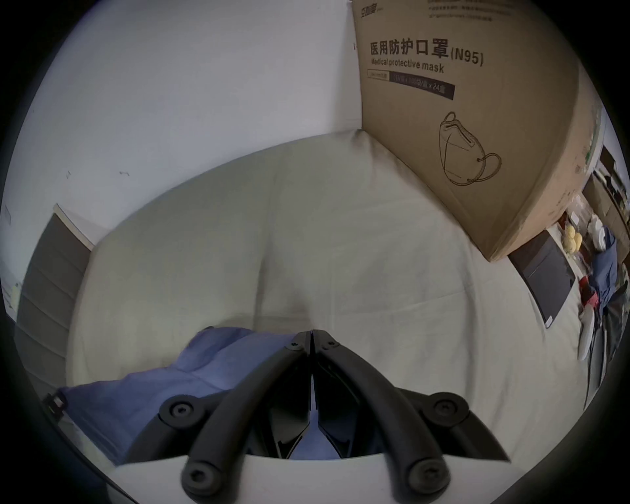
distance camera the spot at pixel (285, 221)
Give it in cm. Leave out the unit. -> 31.4
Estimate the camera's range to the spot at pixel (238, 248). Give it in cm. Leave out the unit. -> 29.0
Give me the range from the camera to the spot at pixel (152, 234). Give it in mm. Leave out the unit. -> 351
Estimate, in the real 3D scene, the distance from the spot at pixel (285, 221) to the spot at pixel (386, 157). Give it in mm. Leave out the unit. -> 325
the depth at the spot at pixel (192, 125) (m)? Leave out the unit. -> 0.428
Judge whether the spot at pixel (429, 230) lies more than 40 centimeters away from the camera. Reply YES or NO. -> NO
